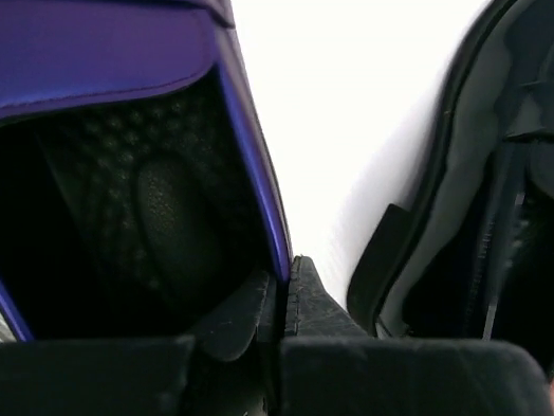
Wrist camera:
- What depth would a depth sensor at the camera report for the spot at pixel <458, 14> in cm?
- 21.0 centimeters
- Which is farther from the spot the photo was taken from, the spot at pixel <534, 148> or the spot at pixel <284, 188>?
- the spot at pixel <284, 188>
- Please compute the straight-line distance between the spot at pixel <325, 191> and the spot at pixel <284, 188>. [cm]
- 2.3 centimeters
